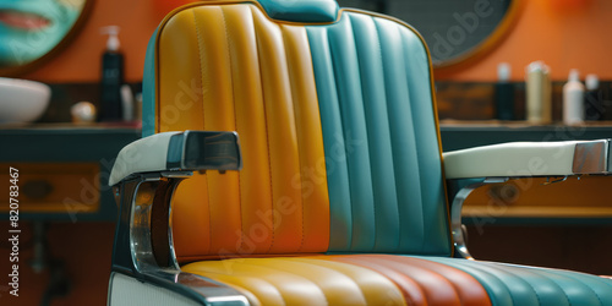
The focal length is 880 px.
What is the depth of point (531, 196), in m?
1.59
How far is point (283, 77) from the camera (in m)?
1.10
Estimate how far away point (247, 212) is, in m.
1.04
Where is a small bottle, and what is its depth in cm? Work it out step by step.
Position in the image: (111, 77)
Edge pixels: (110, 120), (113, 26)
Apparent size = √((113 - 110)² + (120 - 26)²) = 94 px
Physical size ≈ 20.0 cm
Depth = focal length · physical size / apparent size = 880 · 20.0 / 94 = 187.2 cm
